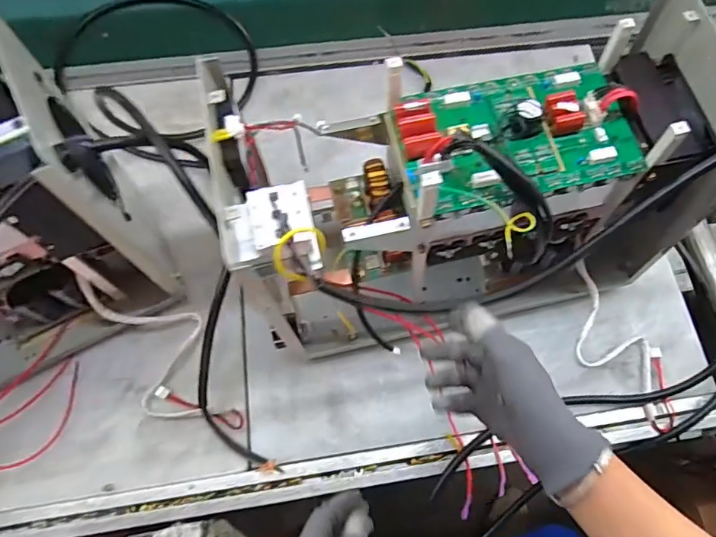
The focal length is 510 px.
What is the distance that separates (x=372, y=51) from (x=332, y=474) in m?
0.653

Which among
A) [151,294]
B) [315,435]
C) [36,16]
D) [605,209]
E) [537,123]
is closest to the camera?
[537,123]

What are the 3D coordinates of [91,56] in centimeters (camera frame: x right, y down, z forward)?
(-41.8, -33.5, 88.6)

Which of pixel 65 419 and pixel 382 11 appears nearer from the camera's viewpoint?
pixel 65 419

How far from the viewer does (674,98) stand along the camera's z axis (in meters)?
0.473

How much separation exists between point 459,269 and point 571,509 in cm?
35.9

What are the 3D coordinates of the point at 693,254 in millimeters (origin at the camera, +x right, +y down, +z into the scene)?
(493, -21, 710)

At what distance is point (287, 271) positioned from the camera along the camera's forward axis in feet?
1.337

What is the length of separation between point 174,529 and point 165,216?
16.63 inches

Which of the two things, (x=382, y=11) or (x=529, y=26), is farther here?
(x=382, y=11)

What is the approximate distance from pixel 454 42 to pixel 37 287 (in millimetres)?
723

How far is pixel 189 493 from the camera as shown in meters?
0.607

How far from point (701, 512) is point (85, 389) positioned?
1121 mm

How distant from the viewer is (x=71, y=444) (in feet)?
2.056

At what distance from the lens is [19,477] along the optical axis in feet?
1.991

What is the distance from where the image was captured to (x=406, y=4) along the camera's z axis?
104.6cm

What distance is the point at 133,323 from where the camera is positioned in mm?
675

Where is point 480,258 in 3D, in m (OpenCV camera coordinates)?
(0.162, -0.012, 0.665)

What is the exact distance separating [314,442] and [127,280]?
0.307 metres

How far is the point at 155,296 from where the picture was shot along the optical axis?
2.253ft

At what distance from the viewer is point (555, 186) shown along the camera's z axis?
457 mm

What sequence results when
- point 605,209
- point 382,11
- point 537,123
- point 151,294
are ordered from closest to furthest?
1. point 537,123
2. point 605,209
3. point 151,294
4. point 382,11
